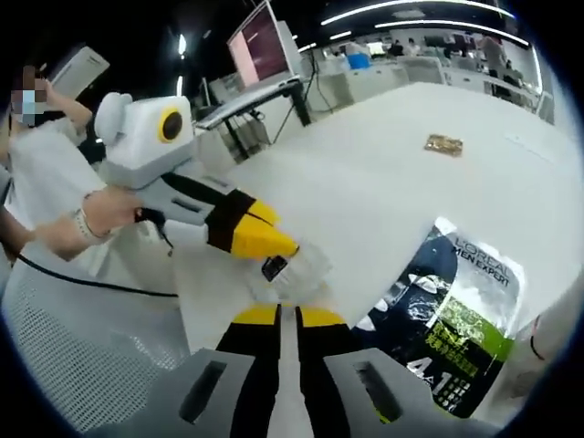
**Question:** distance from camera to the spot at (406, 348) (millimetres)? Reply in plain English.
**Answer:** The distance from the camera to the spot at (406, 348) is 84 millimetres.

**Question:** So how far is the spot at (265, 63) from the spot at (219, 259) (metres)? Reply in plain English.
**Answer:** The Euclidean distance from the spot at (265, 63) to the spot at (219, 259) measures 0.52 metres.

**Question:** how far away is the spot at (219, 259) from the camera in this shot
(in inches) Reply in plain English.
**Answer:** The range from the camera to the spot at (219, 259) is 8 inches.

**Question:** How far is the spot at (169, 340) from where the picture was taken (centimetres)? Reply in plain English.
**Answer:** The depth of the spot at (169, 340) is 14 centimetres.

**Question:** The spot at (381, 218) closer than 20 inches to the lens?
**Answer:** yes

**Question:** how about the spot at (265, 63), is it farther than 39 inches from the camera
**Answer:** no

